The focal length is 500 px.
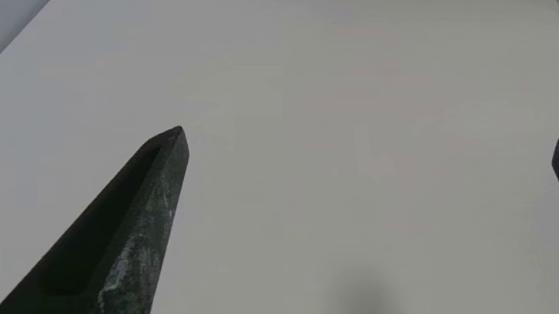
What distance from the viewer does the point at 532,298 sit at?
7.41 inches

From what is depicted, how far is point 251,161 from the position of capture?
0.264 m

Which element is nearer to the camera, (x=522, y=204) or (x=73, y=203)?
(x=522, y=204)

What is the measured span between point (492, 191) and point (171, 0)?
1.008ft

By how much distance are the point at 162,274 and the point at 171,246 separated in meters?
0.015

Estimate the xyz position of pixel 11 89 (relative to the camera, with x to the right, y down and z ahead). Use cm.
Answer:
(-17.3, -4.4, 34.0)

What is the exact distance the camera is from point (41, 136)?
0.979 ft

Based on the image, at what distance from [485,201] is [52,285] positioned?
0.199 metres

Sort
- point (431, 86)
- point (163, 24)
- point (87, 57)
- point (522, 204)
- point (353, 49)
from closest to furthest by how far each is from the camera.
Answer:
1. point (522, 204)
2. point (431, 86)
3. point (353, 49)
4. point (87, 57)
5. point (163, 24)

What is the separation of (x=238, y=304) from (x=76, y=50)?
0.820ft

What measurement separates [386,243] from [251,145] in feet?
0.315

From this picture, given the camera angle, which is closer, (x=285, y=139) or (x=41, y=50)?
(x=285, y=139)

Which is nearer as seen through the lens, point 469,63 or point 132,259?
point 132,259

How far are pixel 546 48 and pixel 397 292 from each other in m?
0.224

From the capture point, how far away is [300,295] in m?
0.202

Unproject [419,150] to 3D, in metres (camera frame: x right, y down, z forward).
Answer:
(0.075, -0.003, 0.259)

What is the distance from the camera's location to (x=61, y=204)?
0.255m

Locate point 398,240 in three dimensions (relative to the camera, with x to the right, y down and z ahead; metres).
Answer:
(0.053, 0.038, 0.217)

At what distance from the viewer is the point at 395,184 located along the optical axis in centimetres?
24.2

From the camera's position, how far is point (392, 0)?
39.1 cm

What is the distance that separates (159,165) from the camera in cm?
10.8

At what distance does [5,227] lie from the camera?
24.7 centimetres

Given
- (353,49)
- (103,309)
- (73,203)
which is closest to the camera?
(103,309)
